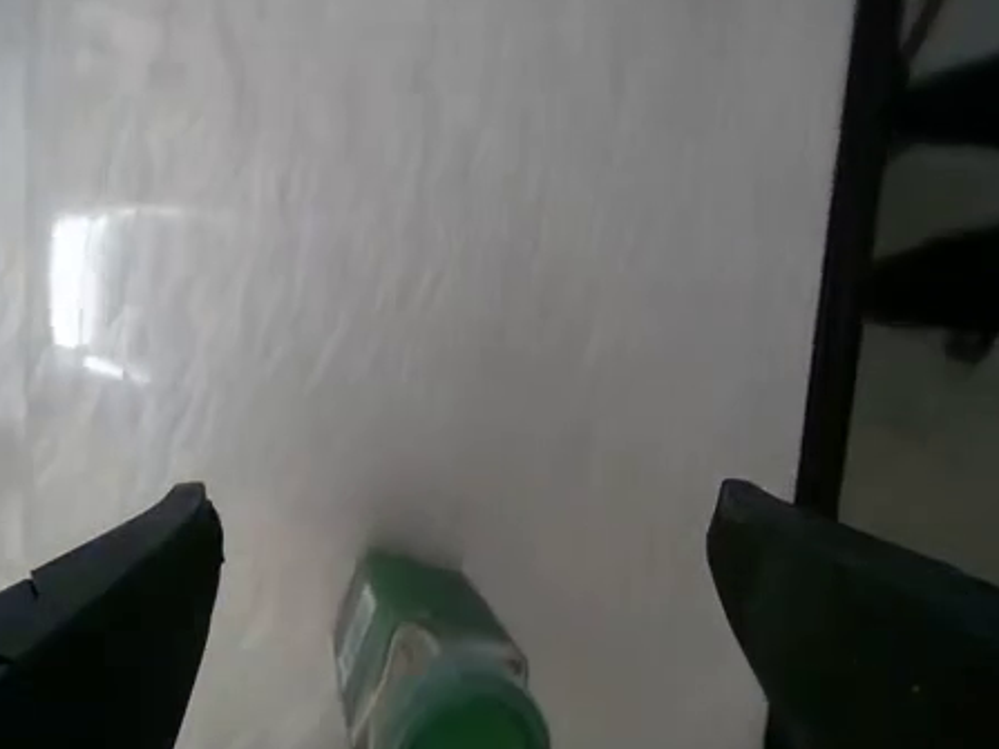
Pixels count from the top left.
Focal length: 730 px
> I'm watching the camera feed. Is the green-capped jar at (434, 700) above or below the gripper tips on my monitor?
below
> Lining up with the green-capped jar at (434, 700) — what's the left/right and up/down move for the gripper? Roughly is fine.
left by 0.00 m and down by 0.08 m
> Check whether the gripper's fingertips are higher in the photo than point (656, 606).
yes
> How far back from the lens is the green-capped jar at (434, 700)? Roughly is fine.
0.19 m
